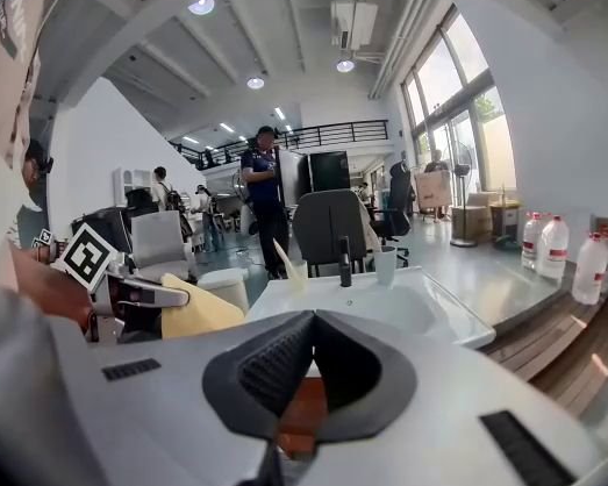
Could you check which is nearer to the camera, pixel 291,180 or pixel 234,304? The nearer one is pixel 234,304.
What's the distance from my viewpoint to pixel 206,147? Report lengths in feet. I'd say 18.7 ft.
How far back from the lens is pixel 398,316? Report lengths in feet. It's about 1.4 ft away.
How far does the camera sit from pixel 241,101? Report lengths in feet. Roughly 15.9 ft.
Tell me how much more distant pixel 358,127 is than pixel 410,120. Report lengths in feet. Pixel 358,127 is 4.0 ft farther back.
